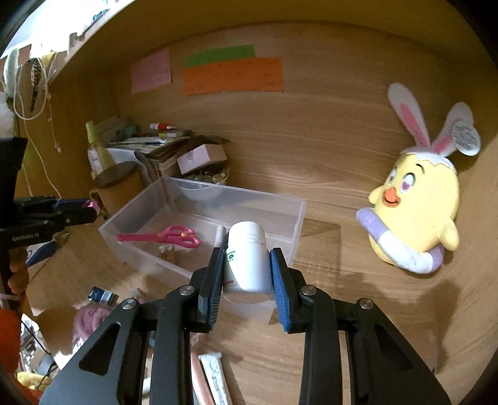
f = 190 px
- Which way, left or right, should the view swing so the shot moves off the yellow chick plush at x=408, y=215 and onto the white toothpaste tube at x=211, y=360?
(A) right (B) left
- (B)
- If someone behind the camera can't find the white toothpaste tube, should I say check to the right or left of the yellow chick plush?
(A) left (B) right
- (A)
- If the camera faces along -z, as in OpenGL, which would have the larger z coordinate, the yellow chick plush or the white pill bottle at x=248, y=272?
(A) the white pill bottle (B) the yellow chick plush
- (A)
